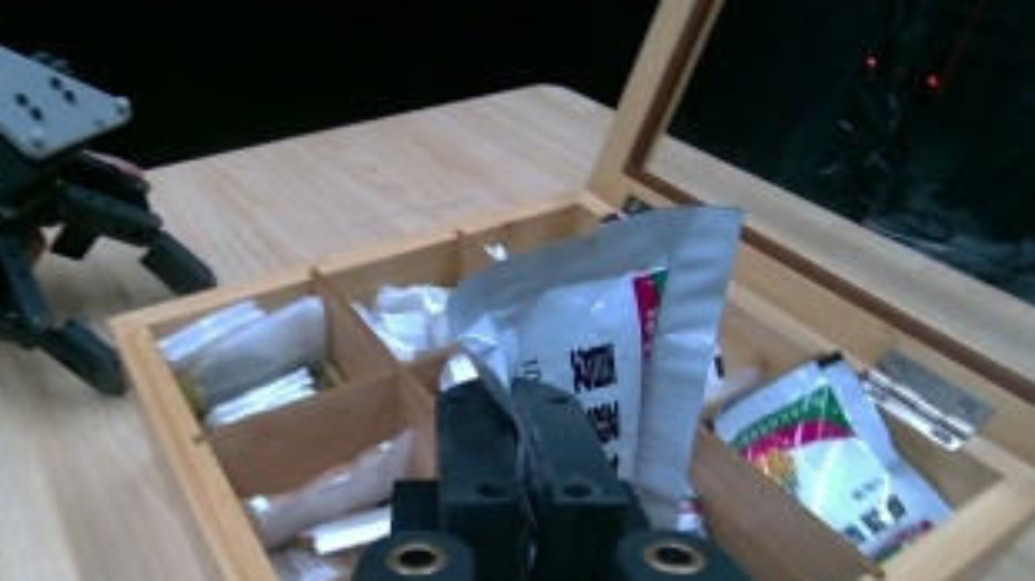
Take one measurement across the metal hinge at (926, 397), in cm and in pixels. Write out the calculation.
True size ≈ 1.9 cm
Opposite edges: (911, 423), (938, 378)
Apparent size = sqrt((938 - 911)^2 + (423 - 378)^2) = 52 px
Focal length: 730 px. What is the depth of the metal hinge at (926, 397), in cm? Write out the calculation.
Distance from the camera = focal length * true size / apparent size = 730 * 1.9 / 52 = 26.7 cm
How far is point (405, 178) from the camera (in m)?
0.530
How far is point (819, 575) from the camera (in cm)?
20.8
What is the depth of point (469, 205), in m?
0.503
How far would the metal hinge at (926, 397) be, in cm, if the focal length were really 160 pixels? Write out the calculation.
Distance from the camera = focal length * true size / apparent size = 160 * 1.9 / 52 = 5.8 cm
